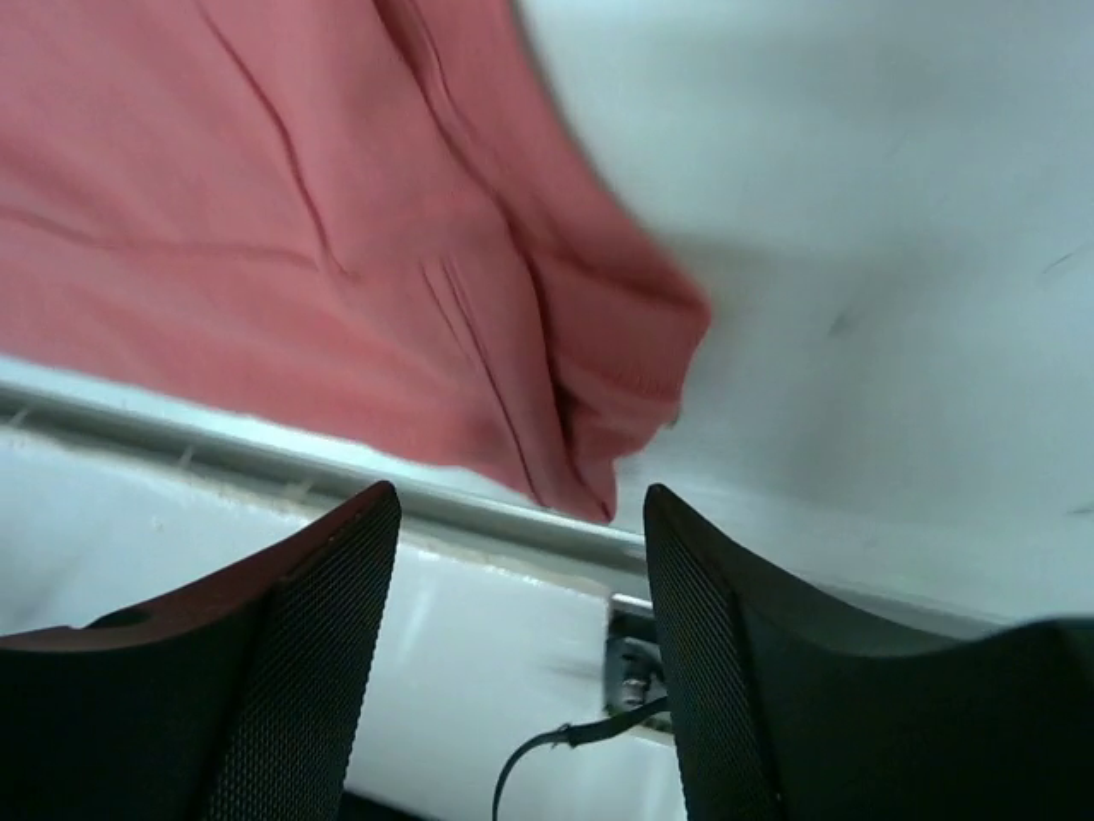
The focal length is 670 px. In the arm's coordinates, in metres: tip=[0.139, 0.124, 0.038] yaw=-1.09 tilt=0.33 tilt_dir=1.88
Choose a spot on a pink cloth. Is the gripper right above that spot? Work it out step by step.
Pink cloth: at (320, 214)
Spot straight below the gripper: (541, 446)
Error right in the picture: about -0.051 m
Error up in the picture: about 0.048 m
Picture right, in the arm's axes = (cos(yaw), sin(yaw)) = (cos(-1.09), sin(-1.09)) = (0.462, -0.887)
Picture up, in the arm's axes = (-sin(yaw), cos(yaw)) = (0.887, 0.462)
Move = error right * picture right + error up * picture up = -0.051 * (0.462, -0.887) + 0.048 * (0.887, 0.462) = (0.019, 0.067) m
New position = tip + move = (0.139, 0.124) + (0.019, 0.067) = (0.158, 0.191) m
Length of the move = sqrt(0.019^2 + 0.067^2) = 0.070 m
Lined up (within 0.02 m)? 0.070 >= 0.02, so no
